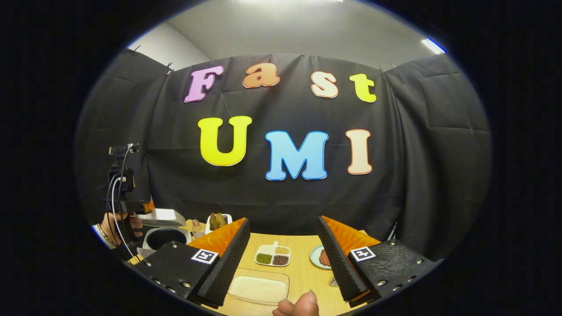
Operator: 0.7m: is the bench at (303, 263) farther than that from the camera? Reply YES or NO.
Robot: NO
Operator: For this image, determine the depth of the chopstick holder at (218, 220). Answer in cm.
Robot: 49.9cm
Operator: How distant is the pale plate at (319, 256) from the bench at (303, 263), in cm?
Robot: 8.4cm
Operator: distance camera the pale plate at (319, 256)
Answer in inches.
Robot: 18.6in
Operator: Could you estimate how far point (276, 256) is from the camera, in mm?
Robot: 485mm
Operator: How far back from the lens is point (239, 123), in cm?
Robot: 69.1cm
